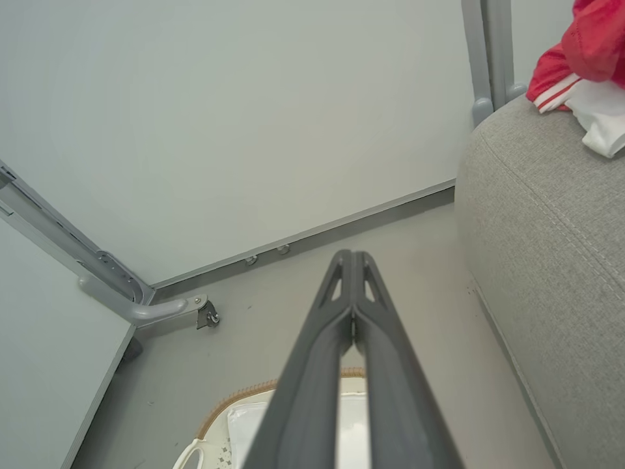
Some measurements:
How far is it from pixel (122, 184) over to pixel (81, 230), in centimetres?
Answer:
Somewhere around 21.9 cm.
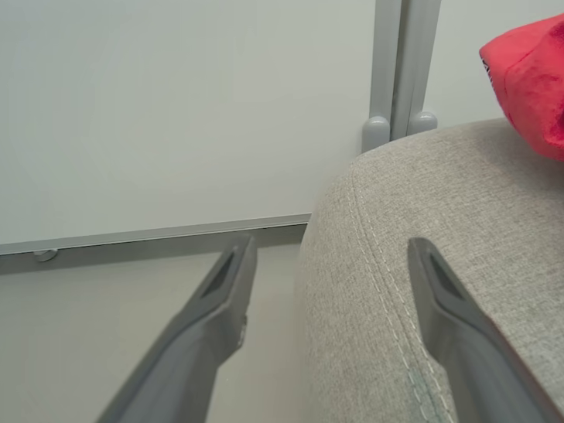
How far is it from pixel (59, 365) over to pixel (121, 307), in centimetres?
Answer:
Somewhere around 11.9 cm.
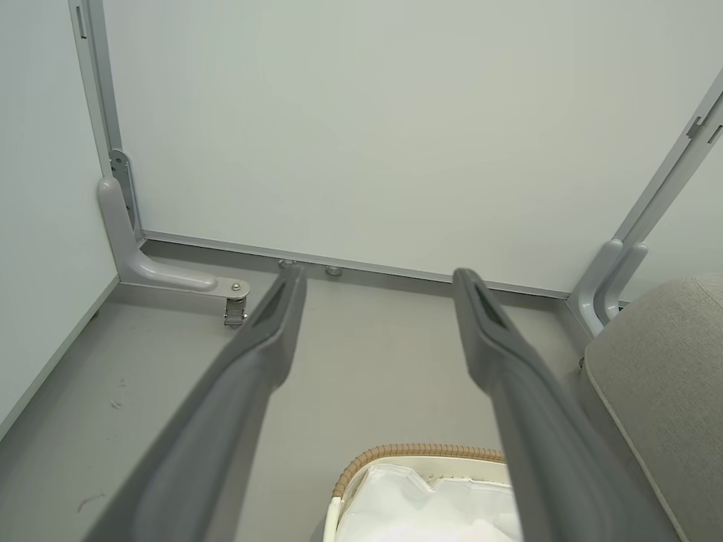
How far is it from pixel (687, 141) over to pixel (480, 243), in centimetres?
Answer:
Somewhere around 43.0 cm.
